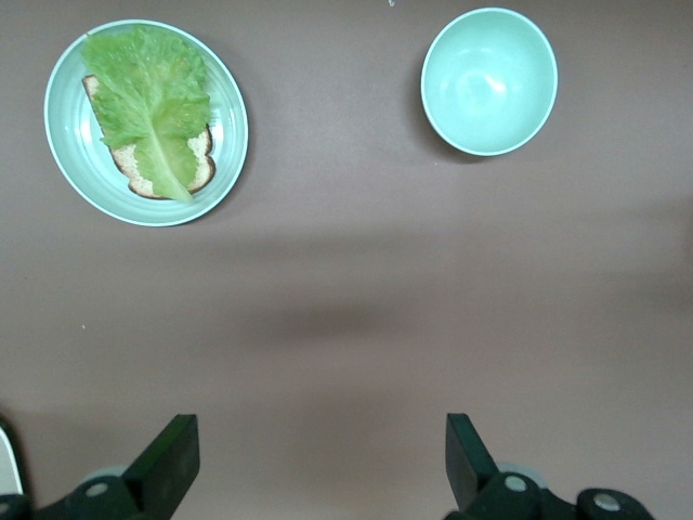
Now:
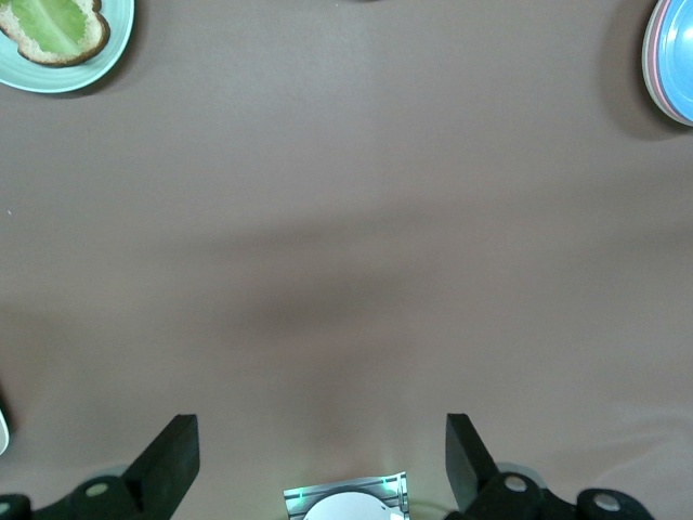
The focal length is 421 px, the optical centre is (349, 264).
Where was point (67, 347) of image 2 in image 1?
[114, 462]
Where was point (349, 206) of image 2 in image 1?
[422, 350]
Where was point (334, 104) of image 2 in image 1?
[420, 253]
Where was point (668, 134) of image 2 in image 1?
out of view
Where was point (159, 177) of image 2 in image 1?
[238, 306]
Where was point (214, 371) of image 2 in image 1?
[260, 500]
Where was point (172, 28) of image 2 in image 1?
[275, 172]
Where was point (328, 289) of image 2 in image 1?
[390, 429]
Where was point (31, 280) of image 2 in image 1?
[92, 392]
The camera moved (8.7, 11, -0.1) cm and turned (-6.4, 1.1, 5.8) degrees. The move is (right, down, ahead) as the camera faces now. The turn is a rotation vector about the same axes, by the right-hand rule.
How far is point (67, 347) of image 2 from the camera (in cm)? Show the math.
Match in image 1: (114, 462)
Lens distortion: small
Corrected for the turn = (114, 462) rotated by (6.4, -1.1, -5.8) degrees = (133, 431)
Shift in y = 431 - 347 = 84 px
Pixels from centre = 431 - 264 = 167 px
Depth = (focal length * move down - pixels from centre * move ahead) / shift = (421 * 11 - 167 * (-0.1)) / 84 = (4631 - (-16.7)) / 84 = 4647.7 / 84 = 55.3 cm
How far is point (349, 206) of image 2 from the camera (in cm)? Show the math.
Match in image 1: (422, 350)
Lens distortion: small
Corrected for the turn = (422, 350) rotated by (6.4, -1.1, -5.8) degrees = (418, 295)
Shift in y = 295 - 206 = 89 px
Pixels from centre = 295 - 264 = 31 px
Depth = (focal length * move down - pixels from centre * move ahead) / shift = (421 * 11 - 31 * (-0.1)) / 89 = (4631 - (-3.1)) / 89 = 4634.1 / 89 = 52.1 cm
